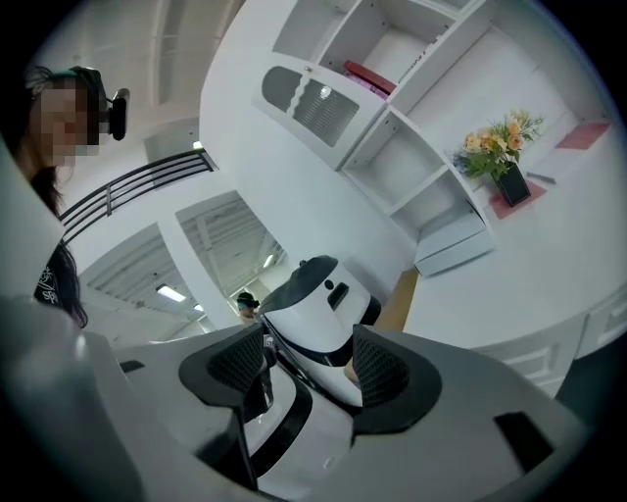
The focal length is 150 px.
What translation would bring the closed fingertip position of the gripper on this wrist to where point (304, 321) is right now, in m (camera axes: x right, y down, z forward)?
(-0.033, 0.271, 0.555)

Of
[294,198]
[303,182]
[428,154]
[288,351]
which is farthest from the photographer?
[294,198]

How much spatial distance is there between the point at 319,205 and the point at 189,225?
2.001 m

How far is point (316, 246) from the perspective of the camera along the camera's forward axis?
49.16 inches

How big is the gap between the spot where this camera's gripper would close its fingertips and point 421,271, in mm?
492

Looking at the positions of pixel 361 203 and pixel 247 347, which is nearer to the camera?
pixel 247 347

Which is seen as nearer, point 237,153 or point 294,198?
point 294,198

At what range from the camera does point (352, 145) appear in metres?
0.445

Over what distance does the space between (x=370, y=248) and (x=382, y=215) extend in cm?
41.5

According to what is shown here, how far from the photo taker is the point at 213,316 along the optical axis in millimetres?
1055

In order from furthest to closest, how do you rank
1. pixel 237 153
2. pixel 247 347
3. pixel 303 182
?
pixel 237 153
pixel 303 182
pixel 247 347

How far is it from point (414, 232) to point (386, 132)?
437 millimetres

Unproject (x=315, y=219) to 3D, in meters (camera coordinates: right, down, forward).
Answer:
(0.025, -0.254, 1.098)

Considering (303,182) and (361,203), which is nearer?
(361,203)

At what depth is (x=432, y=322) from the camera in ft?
0.930

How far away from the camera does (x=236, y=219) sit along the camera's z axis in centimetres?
256.4

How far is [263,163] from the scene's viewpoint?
116.2cm

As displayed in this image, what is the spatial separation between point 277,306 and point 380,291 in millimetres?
748

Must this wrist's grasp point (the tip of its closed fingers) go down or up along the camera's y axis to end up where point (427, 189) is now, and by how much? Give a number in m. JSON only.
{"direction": "up", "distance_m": 0.339}

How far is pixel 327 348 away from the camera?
0.620 m

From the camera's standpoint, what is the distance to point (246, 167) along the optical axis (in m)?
1.351

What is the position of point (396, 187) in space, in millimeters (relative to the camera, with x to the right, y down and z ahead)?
(410, -319, 635)

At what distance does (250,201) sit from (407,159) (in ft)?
5.307

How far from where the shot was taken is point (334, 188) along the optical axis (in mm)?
867

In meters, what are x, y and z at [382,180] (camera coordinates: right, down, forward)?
(0.351, -0.361, 0.659)

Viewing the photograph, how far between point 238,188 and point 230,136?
2.071 feet

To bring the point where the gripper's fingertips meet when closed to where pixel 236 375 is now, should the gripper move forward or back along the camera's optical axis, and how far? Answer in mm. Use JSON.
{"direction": "back", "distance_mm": 47}
